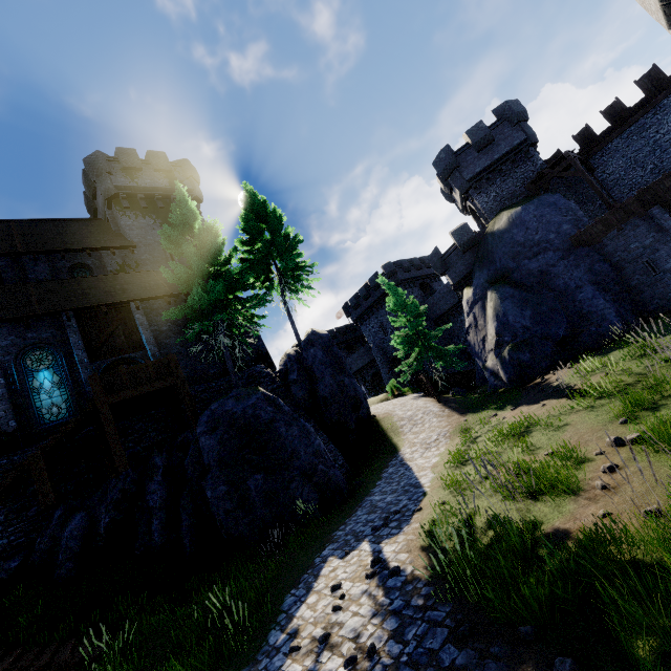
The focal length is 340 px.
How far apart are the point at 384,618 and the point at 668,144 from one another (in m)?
29.3

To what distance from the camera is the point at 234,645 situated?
659cm

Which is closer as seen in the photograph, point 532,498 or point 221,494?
point 532,498

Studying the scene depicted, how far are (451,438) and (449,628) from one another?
11.0m

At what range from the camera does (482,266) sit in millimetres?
24031

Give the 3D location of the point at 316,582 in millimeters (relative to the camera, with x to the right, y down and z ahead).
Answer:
(-461, 5867, 7973)

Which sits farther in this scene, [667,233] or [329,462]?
[667,233]

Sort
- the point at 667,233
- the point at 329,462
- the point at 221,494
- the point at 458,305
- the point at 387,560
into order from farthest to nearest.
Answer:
the point at 458,305 → the point at 667,233 → the point at 329,462 → the point at 221,494 → the point at 387,560

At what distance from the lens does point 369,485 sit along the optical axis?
1459 cm

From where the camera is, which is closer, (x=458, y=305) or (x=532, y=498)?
(x=532, y=498)

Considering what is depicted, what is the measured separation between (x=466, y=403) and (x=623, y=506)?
46.7 ft

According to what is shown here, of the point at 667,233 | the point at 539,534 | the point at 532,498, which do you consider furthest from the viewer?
the point at 667,233

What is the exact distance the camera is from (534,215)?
68.9 feet

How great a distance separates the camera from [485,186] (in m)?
25.5

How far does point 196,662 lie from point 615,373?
44.9ft

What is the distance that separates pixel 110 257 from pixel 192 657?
75.2 ft

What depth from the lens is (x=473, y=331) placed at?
24.3 meters

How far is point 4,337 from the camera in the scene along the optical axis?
15.2m

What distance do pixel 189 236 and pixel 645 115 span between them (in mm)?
28619

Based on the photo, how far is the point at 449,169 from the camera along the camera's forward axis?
26.0 meters

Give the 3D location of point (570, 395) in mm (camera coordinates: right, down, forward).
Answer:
(7860, 2013, 11203)

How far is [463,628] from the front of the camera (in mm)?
4266

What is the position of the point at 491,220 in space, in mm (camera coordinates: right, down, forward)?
(11783, -8688, 25391)
